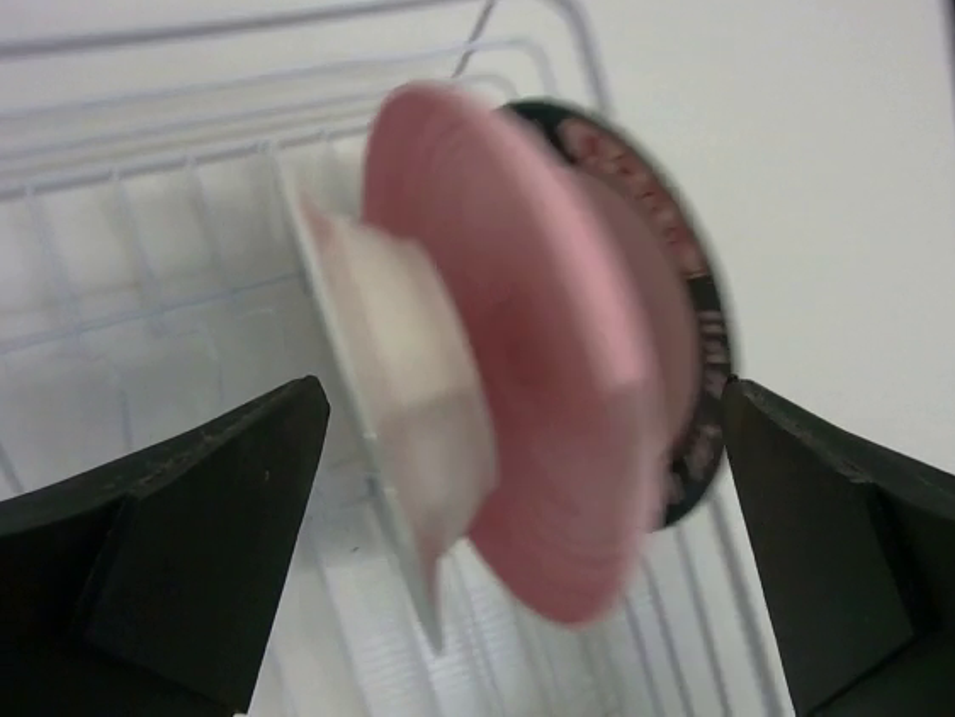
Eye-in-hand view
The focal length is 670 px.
### How close are the fingertips to the dish rack near (157, 308), distance-wise?
approximately 0.224 m

### What lateral correction lines the TCP up with the pink plate near (463, 182)?
left by 0.019 m

### Give the depth of the pink plate near (463, 182) relative to the camera.
approximately 0.199 m

